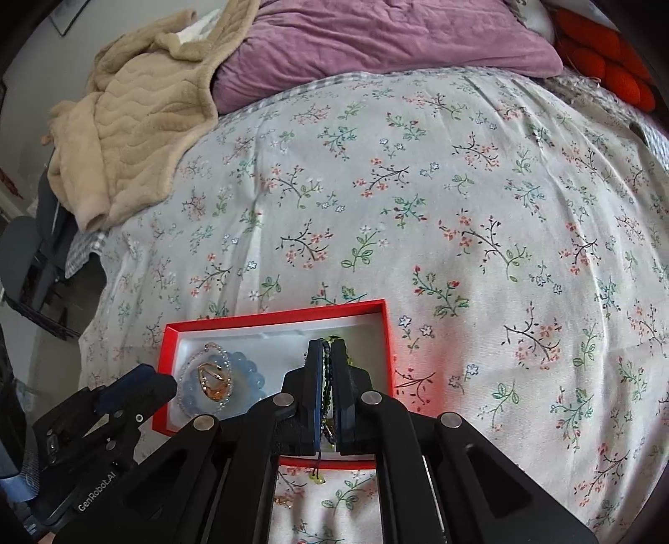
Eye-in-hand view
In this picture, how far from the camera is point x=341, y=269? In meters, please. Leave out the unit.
0.227
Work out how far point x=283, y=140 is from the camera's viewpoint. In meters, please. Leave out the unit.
0.297
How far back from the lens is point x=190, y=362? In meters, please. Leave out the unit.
0.186
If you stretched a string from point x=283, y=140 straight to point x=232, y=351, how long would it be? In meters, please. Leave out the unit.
0.266
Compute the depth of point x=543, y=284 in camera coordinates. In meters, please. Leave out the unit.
0.156
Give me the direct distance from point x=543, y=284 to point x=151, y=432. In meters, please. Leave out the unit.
0.414
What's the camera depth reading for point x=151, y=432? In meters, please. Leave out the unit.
0.202
